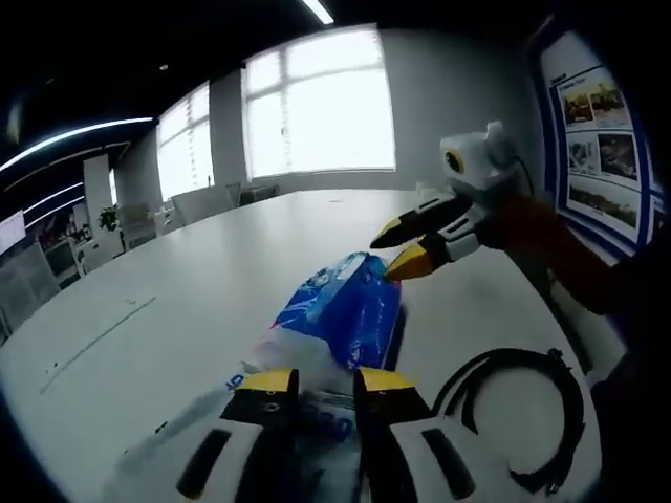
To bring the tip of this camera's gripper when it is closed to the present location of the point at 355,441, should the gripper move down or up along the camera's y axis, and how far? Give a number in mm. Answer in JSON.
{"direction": "down", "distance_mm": 49}

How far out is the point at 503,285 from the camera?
0.253 metres

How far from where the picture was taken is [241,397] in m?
0.072

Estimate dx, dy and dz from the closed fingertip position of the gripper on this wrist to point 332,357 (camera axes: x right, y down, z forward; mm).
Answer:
(3, 8, 11)

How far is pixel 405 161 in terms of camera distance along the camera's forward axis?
71.69 inches

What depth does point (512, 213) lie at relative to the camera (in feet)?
0.506

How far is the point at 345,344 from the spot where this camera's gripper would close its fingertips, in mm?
32

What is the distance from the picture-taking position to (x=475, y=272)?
0.966 feet

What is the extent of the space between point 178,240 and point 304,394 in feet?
2.445

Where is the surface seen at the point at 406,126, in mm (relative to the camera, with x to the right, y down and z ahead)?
(672, -1283, 1668)

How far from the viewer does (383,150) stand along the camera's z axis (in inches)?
74.56

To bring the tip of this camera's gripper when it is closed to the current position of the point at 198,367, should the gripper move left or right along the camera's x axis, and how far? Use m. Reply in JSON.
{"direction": "left", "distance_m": 0.123}

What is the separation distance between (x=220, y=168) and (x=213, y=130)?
592 millimetres

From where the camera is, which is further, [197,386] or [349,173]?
[349,173]

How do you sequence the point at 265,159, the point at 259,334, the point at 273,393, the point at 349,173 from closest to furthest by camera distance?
the point at 273,393
the point at 259,334
the point at 349,173
the point at 265,159

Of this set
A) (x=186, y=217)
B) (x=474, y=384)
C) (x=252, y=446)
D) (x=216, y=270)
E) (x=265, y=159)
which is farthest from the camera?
(x=265, y=159)

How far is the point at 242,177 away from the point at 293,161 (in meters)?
0.723

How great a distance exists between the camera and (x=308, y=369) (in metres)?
0.133

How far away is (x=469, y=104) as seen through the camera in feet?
4.347

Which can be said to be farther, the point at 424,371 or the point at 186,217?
the point at 186,217

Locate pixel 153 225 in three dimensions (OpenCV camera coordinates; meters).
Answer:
(-1.904, -0.430, 1.772)

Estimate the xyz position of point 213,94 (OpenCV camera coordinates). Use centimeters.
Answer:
(-166.1, -238.4, 206.4)

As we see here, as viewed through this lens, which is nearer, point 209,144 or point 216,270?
point 216,270

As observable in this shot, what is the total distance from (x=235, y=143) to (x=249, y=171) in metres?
0.443

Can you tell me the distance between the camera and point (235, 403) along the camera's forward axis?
6.8cm

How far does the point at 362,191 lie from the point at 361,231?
0.953 metres

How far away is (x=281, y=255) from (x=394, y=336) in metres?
0.280
